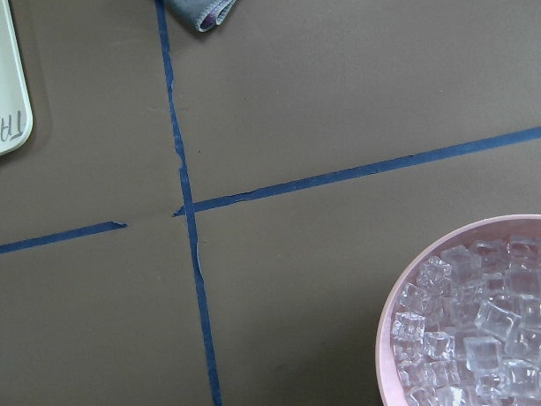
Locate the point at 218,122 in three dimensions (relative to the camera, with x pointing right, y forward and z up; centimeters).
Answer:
(-5.5, 43.5, 8.6)

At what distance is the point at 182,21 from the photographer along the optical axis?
45.5 cm

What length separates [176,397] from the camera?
16.51 inches

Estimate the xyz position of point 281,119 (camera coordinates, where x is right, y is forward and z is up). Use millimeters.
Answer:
(12, 419, 86)

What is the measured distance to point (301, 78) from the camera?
418mm

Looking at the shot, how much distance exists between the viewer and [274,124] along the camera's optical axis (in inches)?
16.57

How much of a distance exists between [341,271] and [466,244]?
0.117 meters

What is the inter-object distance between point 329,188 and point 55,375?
1.194ft

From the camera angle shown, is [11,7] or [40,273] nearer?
[40,273]

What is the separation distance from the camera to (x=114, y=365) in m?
0.438

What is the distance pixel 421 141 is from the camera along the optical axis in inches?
15.21

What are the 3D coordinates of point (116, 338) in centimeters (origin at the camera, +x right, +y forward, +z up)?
(-16.6, 44.0, -14.6)

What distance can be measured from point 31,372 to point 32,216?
0.175 metres

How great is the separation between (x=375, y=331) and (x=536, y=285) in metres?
0.139

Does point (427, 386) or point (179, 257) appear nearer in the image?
point (427, 386)

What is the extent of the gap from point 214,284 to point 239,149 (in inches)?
5.60

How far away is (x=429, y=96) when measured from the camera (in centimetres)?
38.8

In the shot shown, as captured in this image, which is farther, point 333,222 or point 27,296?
point 27,296

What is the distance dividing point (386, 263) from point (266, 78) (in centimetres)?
22.4

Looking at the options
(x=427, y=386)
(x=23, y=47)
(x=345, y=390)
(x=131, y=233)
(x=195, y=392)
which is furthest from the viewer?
(x=23, y=47)

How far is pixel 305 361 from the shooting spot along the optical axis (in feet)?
1.289

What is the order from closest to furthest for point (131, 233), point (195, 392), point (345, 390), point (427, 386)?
point (427, 386), point (345, 390), point (195, 392), point (131, 233)

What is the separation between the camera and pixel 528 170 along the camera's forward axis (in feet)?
1.191
